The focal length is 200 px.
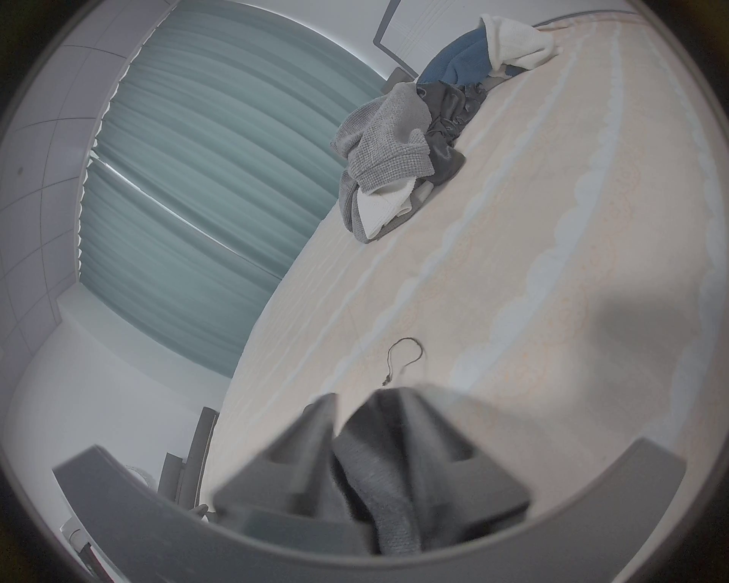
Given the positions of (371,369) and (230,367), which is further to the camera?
(230,367)

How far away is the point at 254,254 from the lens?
150.0 cm

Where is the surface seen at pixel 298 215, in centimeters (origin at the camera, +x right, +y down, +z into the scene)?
(-50.3, -58.5, 141.8)

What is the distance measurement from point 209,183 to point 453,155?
5.690 feet

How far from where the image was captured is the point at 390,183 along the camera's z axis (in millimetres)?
188

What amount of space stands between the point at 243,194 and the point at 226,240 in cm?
40.5

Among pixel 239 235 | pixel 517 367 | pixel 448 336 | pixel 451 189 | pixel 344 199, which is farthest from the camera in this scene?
pixel 239 235

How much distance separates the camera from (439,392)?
0.289ft

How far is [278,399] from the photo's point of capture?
0.249 m

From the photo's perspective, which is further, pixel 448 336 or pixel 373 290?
pixel 373 290

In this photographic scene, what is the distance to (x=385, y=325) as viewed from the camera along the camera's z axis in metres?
0.151

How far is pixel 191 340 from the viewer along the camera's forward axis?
180.9cm

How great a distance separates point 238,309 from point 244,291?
9.48 inches

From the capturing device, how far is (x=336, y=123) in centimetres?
113.9

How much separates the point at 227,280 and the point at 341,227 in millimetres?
1628

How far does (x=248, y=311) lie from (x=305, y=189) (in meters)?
1.272

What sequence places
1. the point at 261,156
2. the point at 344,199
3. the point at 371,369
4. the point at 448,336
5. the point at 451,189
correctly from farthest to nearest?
1. the point at 261,156
2. the point at 344,199
3. the point at 451,189
4. the point at 371,369
5. the point at 448,336

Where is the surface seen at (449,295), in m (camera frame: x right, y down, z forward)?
(0.052, 0.003, 0.115)

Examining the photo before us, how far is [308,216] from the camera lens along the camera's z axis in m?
1.434

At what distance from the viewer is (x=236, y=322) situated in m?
1.833

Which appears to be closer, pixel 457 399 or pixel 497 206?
pixel 457 399

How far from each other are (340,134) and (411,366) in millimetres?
315

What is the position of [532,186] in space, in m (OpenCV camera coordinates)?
(0.109, -0.068, 0.093)
